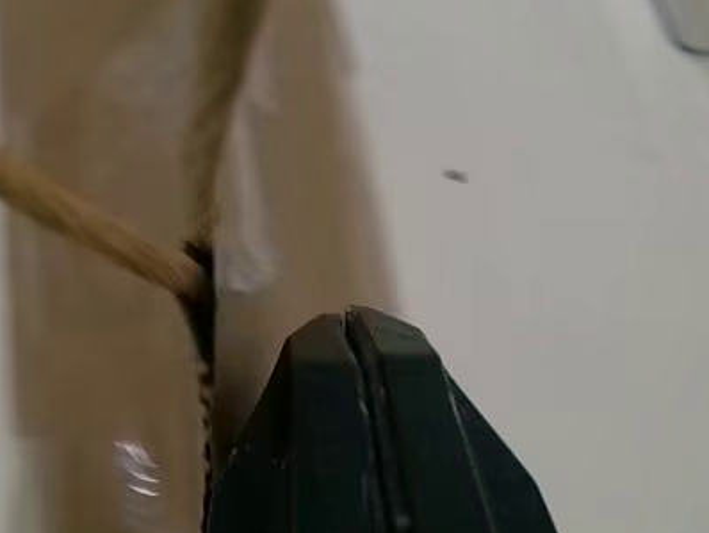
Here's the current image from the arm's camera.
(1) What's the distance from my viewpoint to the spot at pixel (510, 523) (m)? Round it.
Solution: Roughly 0.06 meters
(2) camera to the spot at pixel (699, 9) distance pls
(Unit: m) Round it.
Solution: Roughly 0.42 meters
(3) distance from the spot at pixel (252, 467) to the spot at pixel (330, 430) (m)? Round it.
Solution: Roughly 0.01 meters
